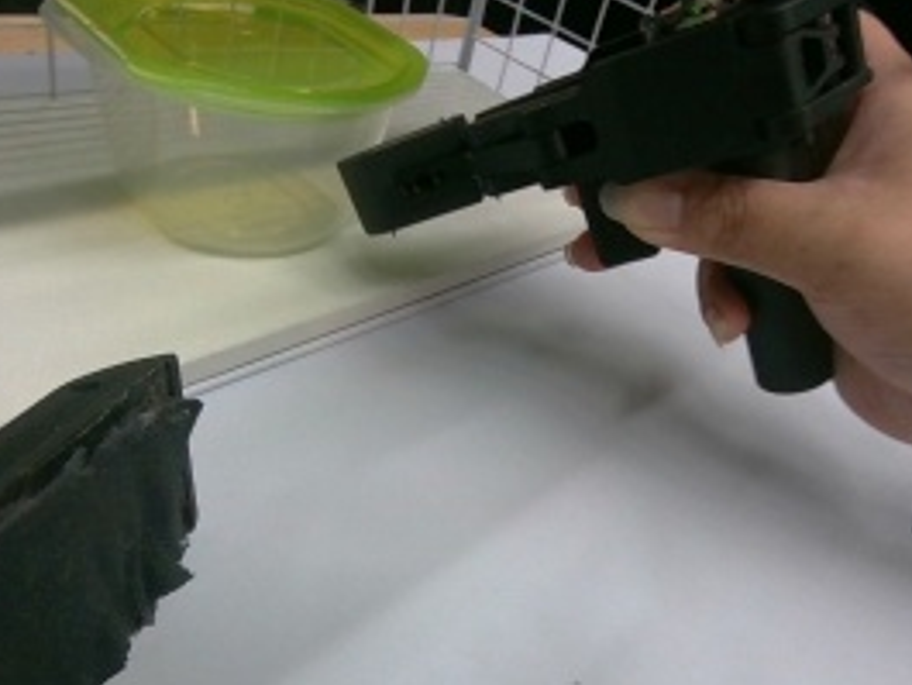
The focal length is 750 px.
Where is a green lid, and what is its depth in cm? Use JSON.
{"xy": [239, 43], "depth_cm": 25.1}
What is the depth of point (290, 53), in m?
0.253
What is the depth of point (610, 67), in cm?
16.8
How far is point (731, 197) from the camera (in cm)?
18.5
